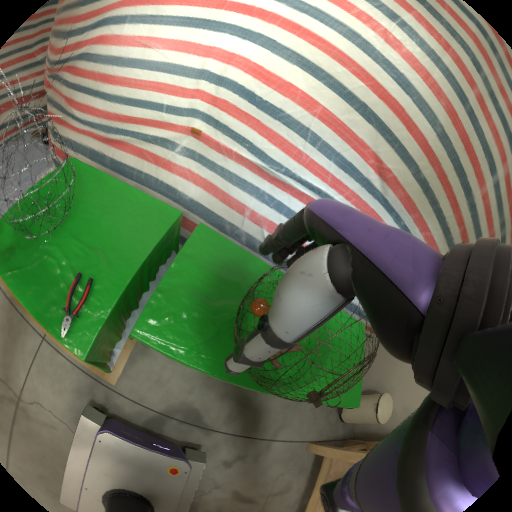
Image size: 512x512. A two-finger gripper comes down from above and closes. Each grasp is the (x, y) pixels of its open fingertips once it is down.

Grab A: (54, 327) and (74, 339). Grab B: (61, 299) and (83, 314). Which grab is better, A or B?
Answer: B

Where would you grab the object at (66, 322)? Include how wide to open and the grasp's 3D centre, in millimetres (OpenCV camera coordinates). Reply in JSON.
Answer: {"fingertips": [[63, 294], [85, 310]], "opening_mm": 88, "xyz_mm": [-524, 134, 390]}

